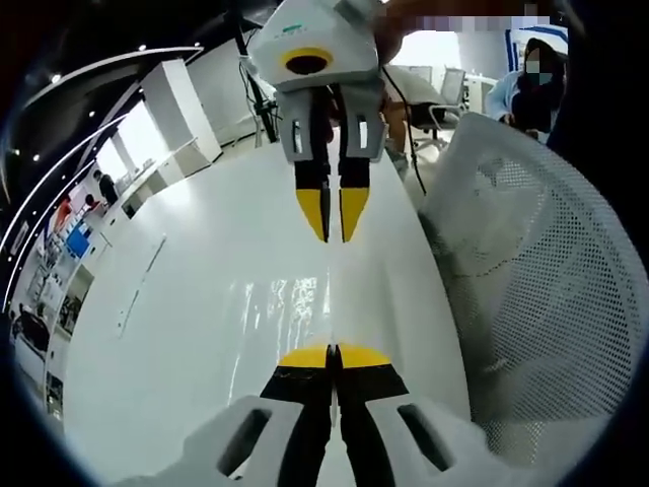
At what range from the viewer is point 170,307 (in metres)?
0.287

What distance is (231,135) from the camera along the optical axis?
407.8 cm

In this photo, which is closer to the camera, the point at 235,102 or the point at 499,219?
the point at 499,219

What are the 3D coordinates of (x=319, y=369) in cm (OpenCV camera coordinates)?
(-0.5, 5.3, 8.1)

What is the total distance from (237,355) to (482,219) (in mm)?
319

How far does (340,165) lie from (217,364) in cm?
25.8

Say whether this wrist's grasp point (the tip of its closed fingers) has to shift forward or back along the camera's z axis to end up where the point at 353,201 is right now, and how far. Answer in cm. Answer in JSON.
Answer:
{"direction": "forward", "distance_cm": 5.4}

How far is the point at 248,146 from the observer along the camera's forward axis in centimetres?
366.1

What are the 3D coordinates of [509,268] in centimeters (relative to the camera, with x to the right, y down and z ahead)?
(17.2, 2.2, 15.3)

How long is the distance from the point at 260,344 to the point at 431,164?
2200mm

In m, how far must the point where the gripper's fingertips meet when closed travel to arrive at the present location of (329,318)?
0.104

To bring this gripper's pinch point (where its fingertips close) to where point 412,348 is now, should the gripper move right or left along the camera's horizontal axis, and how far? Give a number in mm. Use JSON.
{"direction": "right", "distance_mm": 80}

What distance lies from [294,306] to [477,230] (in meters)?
0.229

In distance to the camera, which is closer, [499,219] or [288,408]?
[288,408]

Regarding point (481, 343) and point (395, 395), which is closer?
point (395, 395)

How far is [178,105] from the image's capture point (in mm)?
2631

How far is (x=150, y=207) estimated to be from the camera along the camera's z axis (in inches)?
30.66

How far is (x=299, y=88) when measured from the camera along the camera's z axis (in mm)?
131

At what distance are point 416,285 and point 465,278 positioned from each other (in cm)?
6.1

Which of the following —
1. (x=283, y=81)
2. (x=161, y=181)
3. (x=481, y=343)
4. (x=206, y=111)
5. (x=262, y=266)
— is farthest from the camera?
(x=206, y=111)

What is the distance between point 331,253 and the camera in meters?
0.289

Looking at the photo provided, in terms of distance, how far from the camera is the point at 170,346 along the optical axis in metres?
0.233

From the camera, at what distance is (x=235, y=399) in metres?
0.173

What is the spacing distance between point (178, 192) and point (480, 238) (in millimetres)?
1005

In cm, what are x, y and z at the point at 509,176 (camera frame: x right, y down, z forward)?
(18.2, -7.1, 15.3)

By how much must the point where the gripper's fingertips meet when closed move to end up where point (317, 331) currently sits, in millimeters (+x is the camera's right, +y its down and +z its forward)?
(-11, 40, 92)

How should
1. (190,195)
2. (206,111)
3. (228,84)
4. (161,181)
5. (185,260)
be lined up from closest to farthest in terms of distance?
1. (185,260)
2. (190,195)
3. (161,181)
4. (228,84)
5. (206,111)
